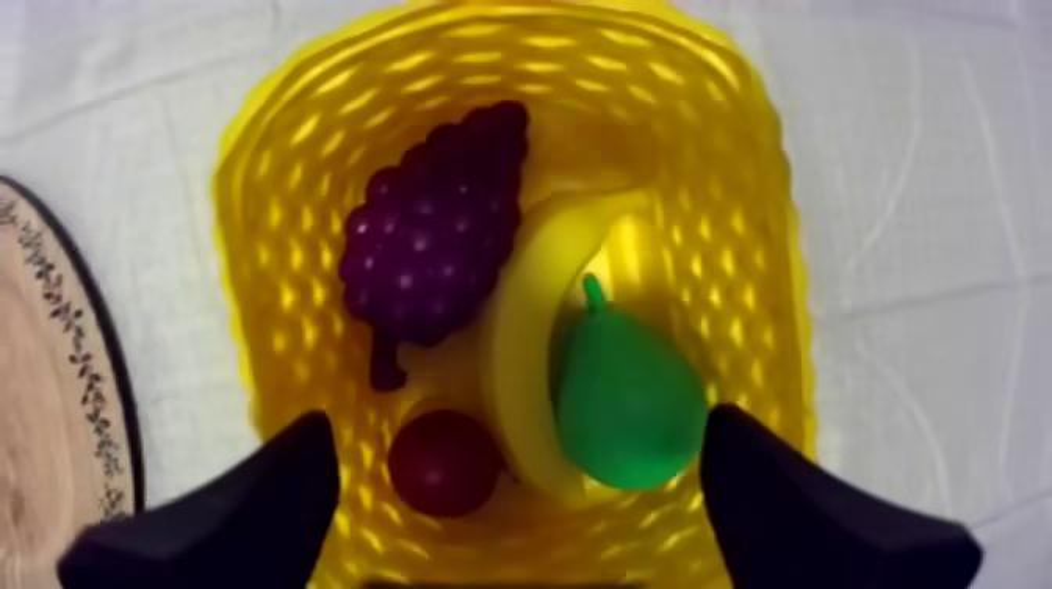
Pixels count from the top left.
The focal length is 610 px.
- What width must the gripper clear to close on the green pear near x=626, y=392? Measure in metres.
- About 0.071 m, judging by the image.
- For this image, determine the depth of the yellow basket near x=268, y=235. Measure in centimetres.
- 18.8 cm or so.
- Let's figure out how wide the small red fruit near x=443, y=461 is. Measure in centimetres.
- Looks like 4.5 cm.
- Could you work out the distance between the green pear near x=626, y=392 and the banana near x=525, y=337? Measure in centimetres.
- 4.6 cm
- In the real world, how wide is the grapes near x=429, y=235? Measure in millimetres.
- Close to 61 mm.
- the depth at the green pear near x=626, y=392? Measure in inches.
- 9.2 in from the camera.
